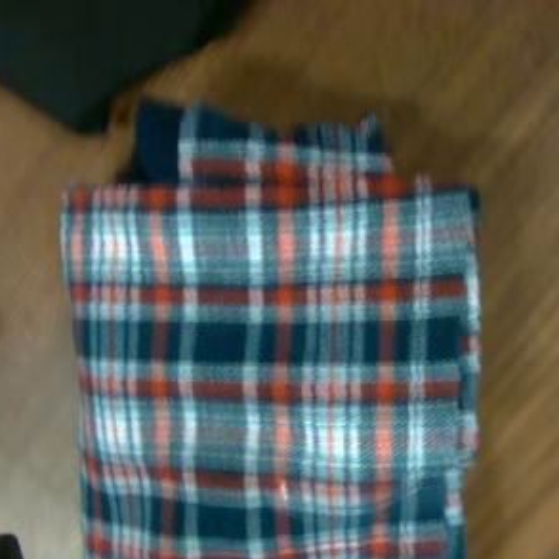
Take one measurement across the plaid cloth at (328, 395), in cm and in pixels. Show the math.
Actual size ≈ 15.8 cm
Edges: (82, 395), (476, 395)
Apparent size = 476 - 82 = 394 px
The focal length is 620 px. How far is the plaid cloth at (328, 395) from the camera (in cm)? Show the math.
Distance from the camera = focal length × actual size / apparent size = 620 × 15.8 / 394 = 24.9 cm
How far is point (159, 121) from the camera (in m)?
0.230
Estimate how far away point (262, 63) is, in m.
0.263
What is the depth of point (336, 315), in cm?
22.8
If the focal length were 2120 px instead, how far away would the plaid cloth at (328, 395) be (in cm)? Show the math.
Distance from the camera = focal length × actual size / apparent size = 2120 × 15.8 / 394 = 85.0 cm
